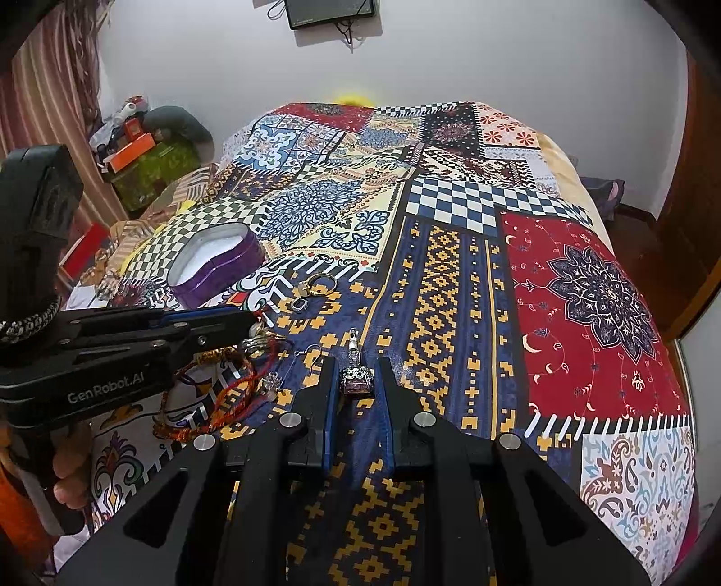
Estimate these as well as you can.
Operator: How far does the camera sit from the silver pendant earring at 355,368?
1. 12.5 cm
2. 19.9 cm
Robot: 1
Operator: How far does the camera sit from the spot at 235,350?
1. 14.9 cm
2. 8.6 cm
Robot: 1
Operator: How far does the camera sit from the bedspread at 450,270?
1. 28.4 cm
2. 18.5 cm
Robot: 2
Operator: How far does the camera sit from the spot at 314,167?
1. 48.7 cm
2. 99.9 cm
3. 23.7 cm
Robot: 1
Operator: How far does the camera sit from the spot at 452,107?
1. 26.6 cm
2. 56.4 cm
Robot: 2
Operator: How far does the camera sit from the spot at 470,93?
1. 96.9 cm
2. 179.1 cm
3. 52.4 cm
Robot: 1
